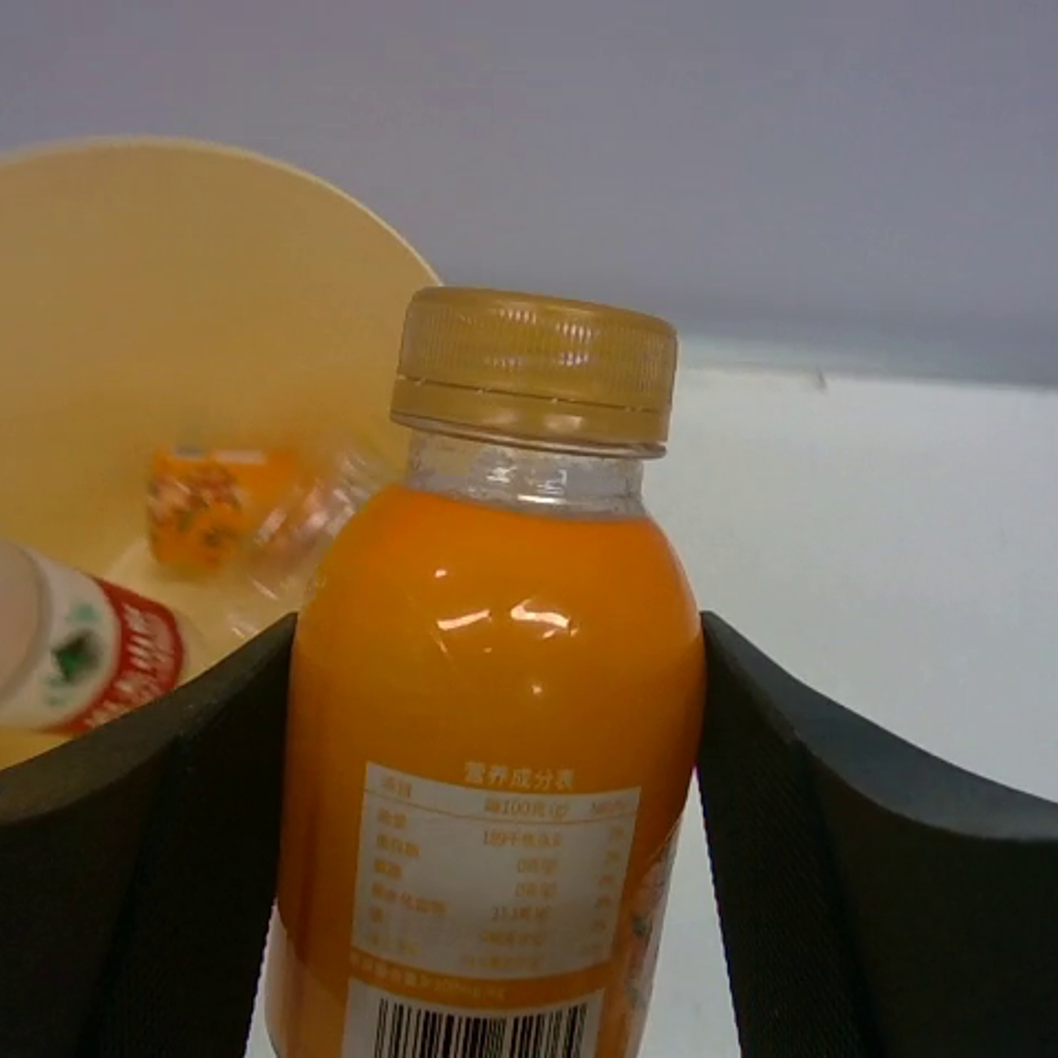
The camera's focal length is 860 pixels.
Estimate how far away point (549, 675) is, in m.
0.10
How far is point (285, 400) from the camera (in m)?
0.42
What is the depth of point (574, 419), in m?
0.11
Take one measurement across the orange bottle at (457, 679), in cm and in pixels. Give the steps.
Real span ≈ 5.6 cm
Edges: (291, 666), (702, 700)
Span in pixels = √((702 - 291)² + (700 - 666)²) = 412 px
